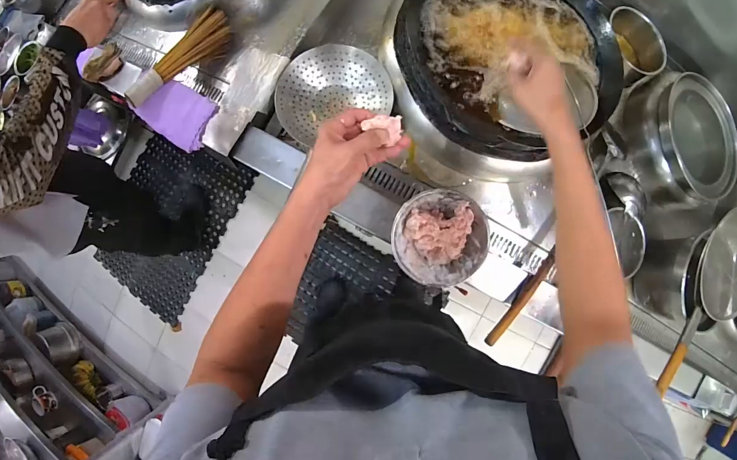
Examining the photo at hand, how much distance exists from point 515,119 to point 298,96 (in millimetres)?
440

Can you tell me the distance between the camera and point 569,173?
1.294 ft

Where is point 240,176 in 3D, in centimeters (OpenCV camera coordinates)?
(-52.1, -21.5, 143.6)

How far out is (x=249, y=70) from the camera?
704 millimetres

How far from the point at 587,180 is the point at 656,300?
0.525 metres

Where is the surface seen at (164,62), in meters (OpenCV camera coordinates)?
(-0.451, -0.363, 0.667)

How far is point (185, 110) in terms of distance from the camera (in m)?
0.683

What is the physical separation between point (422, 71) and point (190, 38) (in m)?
0.517

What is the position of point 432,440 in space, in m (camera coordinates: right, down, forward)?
(0.047, 0.155, 0.236)

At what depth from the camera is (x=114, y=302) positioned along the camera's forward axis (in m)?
1.375

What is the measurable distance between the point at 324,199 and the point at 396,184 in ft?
1.139

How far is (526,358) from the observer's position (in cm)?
136.6

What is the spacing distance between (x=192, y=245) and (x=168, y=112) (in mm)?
817

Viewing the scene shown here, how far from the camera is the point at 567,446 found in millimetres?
215

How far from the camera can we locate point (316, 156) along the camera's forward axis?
1.461ft

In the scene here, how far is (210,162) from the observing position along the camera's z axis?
1398 mm

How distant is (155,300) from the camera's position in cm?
139.2
